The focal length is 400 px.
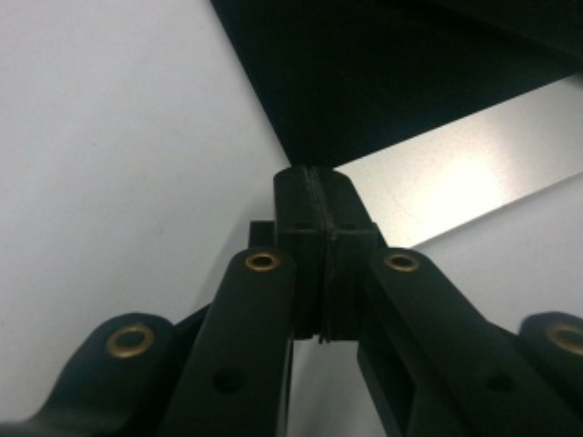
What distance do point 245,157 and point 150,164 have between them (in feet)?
0.092

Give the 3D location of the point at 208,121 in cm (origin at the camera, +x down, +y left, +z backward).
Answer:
(-3.0, 2.6, -12.1)

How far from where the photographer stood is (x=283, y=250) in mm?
77

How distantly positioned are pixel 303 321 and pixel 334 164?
4.8cm

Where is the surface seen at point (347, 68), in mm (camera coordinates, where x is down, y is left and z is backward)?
(-50, -18, -130)

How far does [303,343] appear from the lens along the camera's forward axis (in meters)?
0.099

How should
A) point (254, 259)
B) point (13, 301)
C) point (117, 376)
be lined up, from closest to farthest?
point (117, 376), point (254, 259), point (13, 301)

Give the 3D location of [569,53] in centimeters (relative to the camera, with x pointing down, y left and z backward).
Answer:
(-5.6, -9.5, -13.6)

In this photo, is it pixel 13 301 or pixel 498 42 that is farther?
pixel 498 42

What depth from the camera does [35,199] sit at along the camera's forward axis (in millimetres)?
110

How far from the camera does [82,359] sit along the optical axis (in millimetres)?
54

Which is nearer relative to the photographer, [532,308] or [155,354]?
[155,354]

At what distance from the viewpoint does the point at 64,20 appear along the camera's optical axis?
13.2cm

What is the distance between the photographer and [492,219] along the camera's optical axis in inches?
4.52

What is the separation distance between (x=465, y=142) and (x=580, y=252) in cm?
4.4

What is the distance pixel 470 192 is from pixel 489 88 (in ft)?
0.129

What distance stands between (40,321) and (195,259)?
4.2 centimetres

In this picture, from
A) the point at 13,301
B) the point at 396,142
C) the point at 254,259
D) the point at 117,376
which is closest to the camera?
the point at 117,376

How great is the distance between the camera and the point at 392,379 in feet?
0.229

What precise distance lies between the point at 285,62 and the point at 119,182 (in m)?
0.065

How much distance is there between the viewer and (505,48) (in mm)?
136

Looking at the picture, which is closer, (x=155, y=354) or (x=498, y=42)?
(x=155, y=354)

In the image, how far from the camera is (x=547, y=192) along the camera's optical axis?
0.389 feet
